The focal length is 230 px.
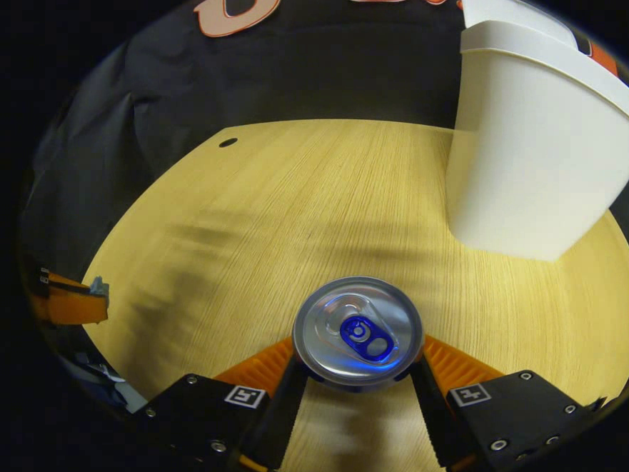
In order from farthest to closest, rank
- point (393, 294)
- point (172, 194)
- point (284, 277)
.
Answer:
point (172, 194) > point (284, 277) > point (393, 294)

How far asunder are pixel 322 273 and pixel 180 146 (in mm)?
884

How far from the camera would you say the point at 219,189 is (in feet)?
1.426

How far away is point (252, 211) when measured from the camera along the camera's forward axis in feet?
1.199

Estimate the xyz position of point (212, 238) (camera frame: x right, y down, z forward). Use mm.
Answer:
(-168, 3, 348)

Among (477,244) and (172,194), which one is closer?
(477,244)

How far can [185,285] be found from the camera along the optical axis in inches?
11.63

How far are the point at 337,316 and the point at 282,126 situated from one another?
2.108ft

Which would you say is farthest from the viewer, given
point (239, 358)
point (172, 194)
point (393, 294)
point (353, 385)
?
point (172, 194)

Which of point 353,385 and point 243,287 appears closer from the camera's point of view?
point 353,385

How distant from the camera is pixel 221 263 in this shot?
12.08 inches

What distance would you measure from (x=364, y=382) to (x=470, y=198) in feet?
0.746

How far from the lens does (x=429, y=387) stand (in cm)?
7.1

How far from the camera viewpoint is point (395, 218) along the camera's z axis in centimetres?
29.9

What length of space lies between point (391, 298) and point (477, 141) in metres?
0.191

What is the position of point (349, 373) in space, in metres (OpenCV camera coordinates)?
(0.014, 0.075, 0.091)

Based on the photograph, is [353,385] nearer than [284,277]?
Yes

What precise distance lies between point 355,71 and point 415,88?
6.06 inches

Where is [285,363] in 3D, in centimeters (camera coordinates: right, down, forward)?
(-2.0, 7.9, 10.8)

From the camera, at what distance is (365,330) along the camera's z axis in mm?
103

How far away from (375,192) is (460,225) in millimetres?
146

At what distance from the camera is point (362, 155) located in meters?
0.414

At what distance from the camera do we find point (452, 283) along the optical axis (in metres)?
0.221
